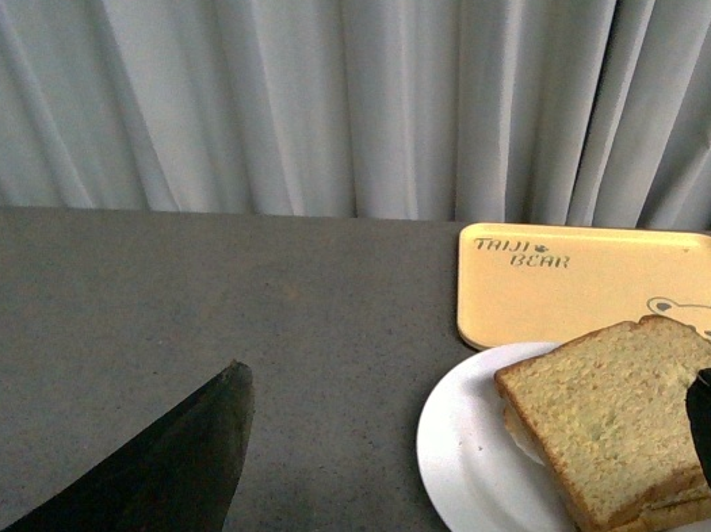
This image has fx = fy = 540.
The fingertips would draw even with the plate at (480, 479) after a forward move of 162 mm.
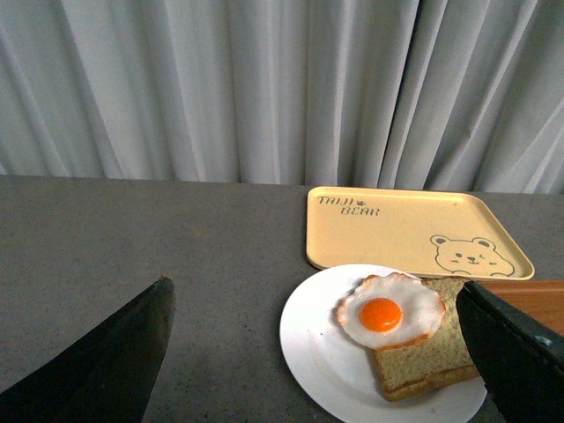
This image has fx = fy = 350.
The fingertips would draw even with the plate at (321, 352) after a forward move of 165 mm.
